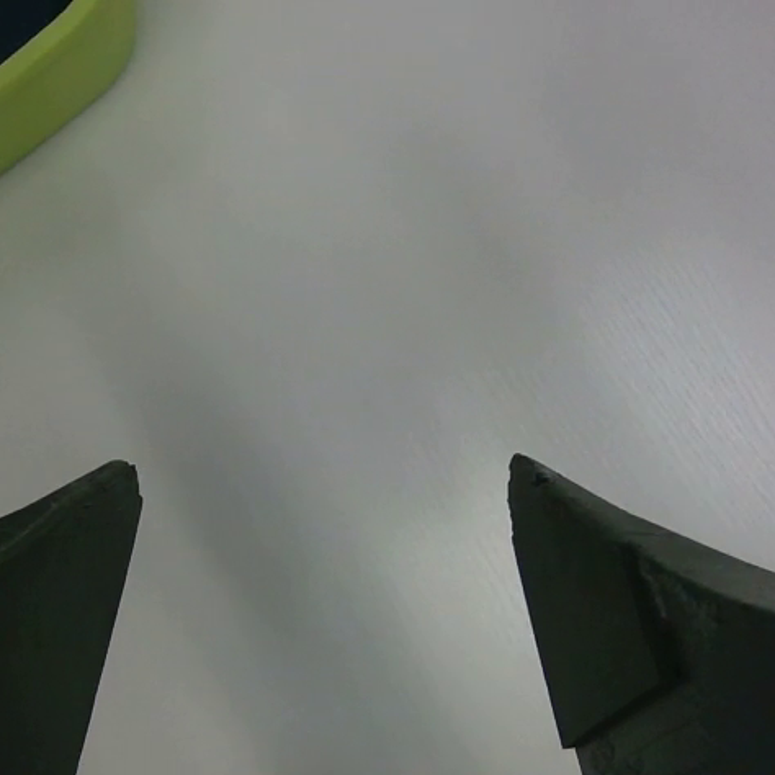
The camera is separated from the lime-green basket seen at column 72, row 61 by 11.5 inches.
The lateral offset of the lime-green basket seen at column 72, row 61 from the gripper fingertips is 4.5 inches to the left.
